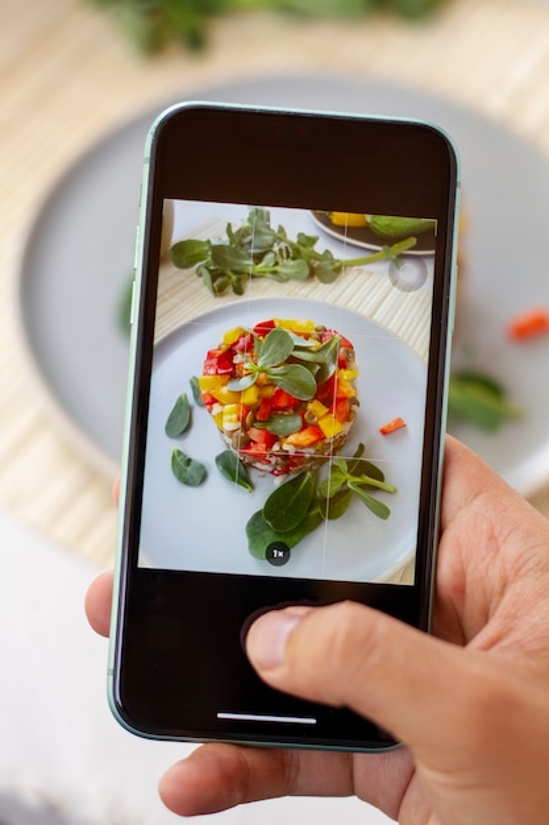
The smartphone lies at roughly 315 mm from the camera.
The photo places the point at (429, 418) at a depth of 315 mm.
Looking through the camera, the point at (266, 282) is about 319 mm away.
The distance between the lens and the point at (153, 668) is 305 mm.
